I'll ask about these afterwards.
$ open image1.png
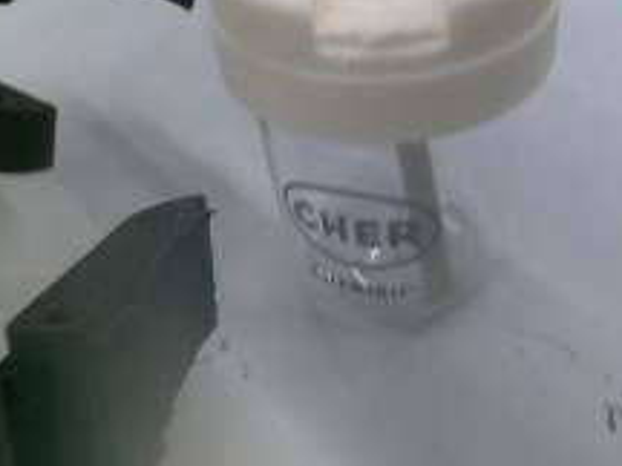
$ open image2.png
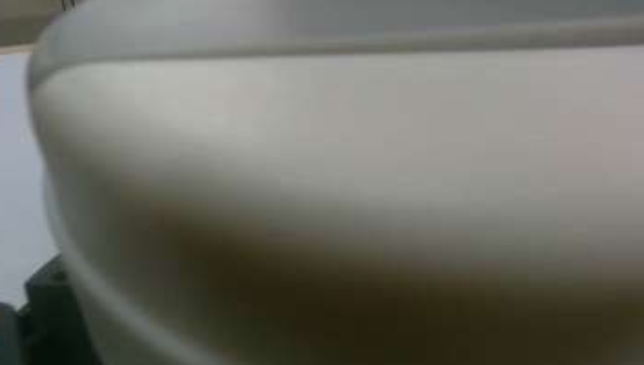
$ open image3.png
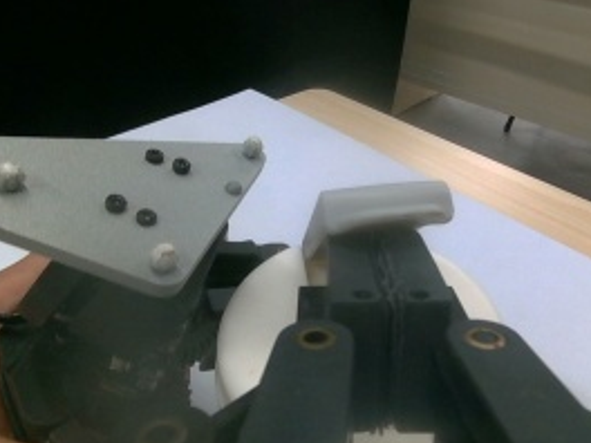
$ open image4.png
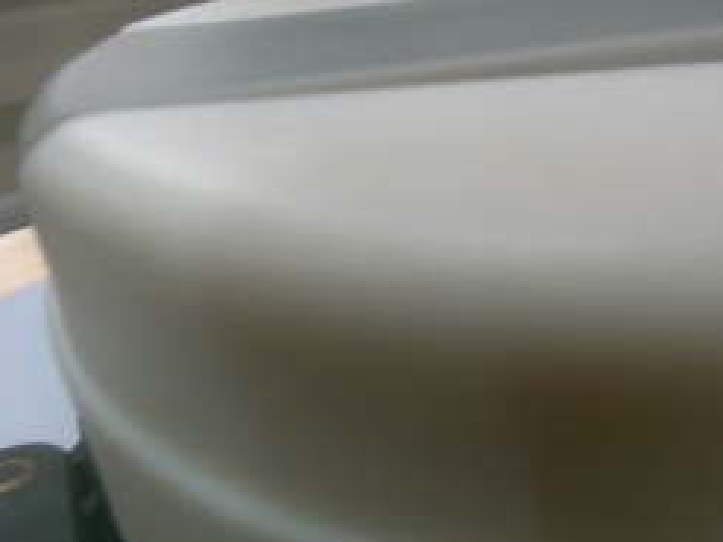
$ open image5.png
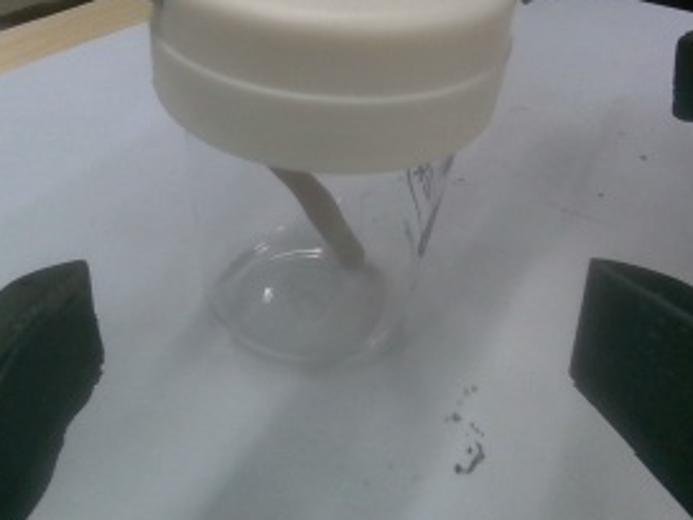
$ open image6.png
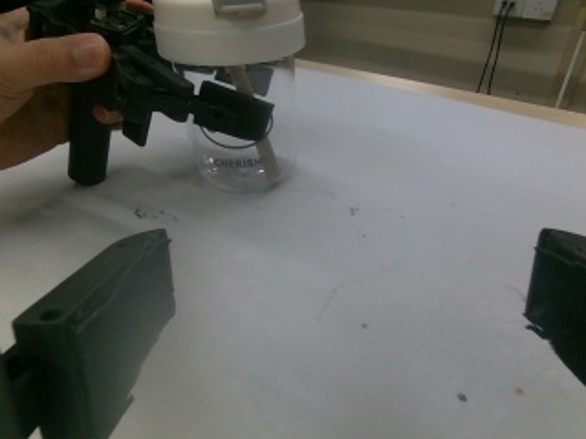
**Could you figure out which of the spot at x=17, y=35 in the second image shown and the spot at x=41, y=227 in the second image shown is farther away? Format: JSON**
{"estimate": "spot at x=17, y=35 in the second image shown"}

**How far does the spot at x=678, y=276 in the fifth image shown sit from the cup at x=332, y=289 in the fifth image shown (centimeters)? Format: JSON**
{"estimate_cm": 14}

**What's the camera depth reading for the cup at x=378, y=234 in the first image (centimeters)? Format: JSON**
{"estimate_cm": 16}

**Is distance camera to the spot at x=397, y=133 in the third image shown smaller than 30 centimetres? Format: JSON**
{"estimate": false}

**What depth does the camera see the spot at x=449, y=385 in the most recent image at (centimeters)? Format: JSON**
{"estimate_cm": 15}

